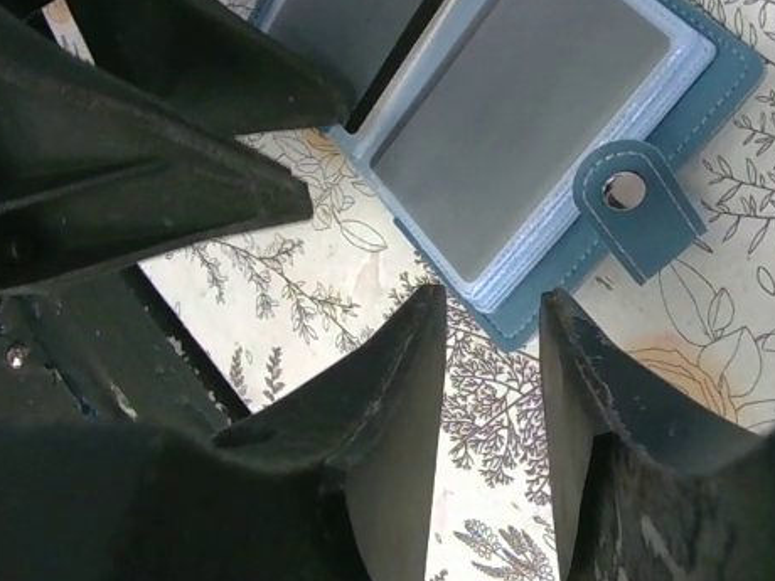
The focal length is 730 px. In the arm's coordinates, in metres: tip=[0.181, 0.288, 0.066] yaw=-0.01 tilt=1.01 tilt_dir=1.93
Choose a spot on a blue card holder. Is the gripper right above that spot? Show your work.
Blue card holder: at (545, 79)
Going straight down, the gripper lands at: (603, 288)
Offset right in the image ≈ -0.012 m
Offset up in the image ≈ 0.057 m
Image right, in the arm's axes = (cos(yaw), sin(yaw)) = (cos(-0.01), sin(-0.01)) = (1.000, -0.010)
Image up, in the arm's axes = (-sin(yaw), cos(yaw)) = (0.010, 1.000)
Move = offset right * image right + offset up * image up = -0.012 * (1.000, -0.010) + 0.057 * (0.010, 1.000) = (-0.011, 0.057) m
Target = tip + move = (0.181, 0.288) + (-0.011, 0.057) = (0.170, 0.345) m
Length of the move = sqrt((-0.011)^2 + 0.057^2) = 0.058 m
Lined up (within 0.02 m)? 0.058 >= 0.02, so no
